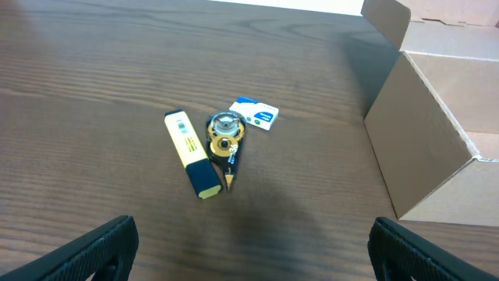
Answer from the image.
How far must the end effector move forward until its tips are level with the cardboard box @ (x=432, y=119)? 11.6 centimeters
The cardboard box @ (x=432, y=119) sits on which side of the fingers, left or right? right
